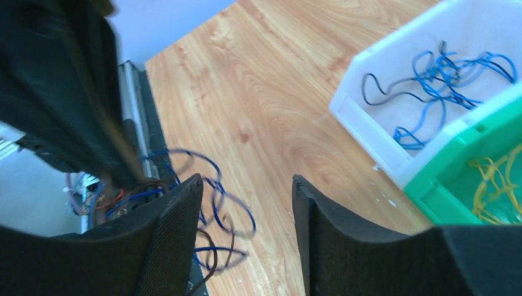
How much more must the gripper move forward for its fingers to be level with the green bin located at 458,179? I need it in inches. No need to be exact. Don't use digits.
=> Two inches
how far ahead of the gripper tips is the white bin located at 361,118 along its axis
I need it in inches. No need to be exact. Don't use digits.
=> Five inches
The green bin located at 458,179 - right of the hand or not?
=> Yes
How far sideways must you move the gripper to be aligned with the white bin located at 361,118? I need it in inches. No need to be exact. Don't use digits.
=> Four inches to the right
